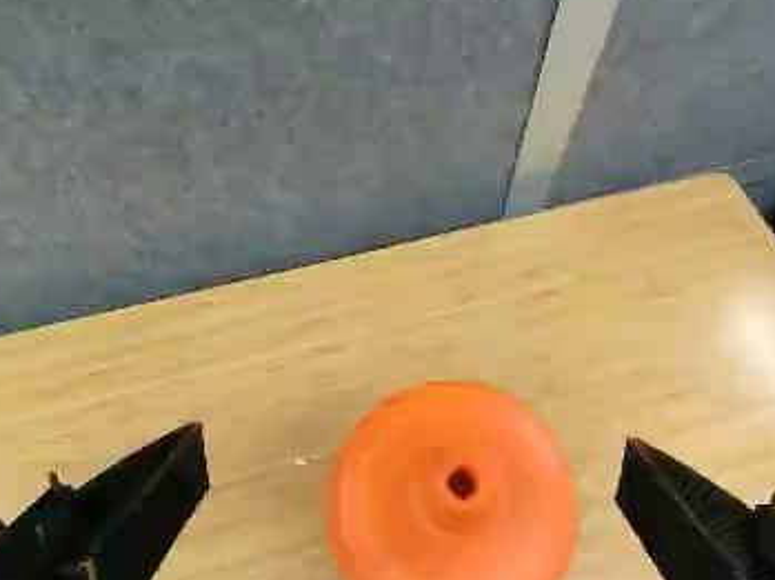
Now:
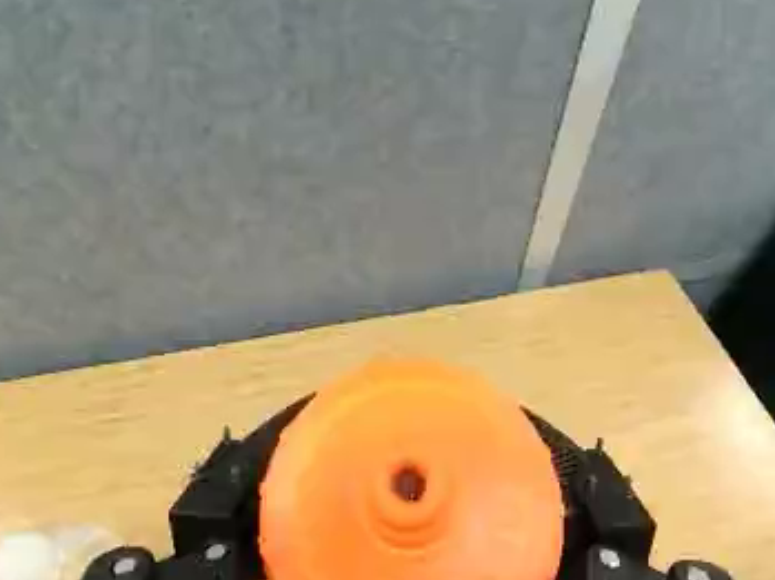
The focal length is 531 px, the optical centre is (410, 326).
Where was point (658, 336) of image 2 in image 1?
[718, 277]
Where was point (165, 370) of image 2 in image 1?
out of view
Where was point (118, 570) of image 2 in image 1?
on the gripper
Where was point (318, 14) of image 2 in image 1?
out of view
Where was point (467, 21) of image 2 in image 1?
out of view
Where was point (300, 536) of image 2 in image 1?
moved
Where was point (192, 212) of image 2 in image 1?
out of view
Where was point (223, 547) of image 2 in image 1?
on the gripper
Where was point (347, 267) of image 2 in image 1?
[226, 194]
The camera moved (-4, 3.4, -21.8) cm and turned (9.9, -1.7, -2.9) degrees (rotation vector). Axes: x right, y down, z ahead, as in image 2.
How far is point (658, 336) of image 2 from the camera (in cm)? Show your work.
In image 1: (718, 277)
Lens distortion: small
Corrected for the turn = (718, 277) rotated by (-9.9, 1.7, 2.9) degrees = (740, 385)
Parallax in x = 740 - 658 = 82 px
Pixels from centre = 740 - 410 = 330 px
Depth = (focal length * move right - pixels from centre * move ahead) / parallax = (531 * (-4) - 330 * (-21.8)) / 82 = (-2124 - (-7194)) / 82 = 5070 / 82 = 61.8 cm
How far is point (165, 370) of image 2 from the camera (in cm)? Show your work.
In image 1: out of view, so can't triangulate
Estimated depth ≈ 58.1 cm
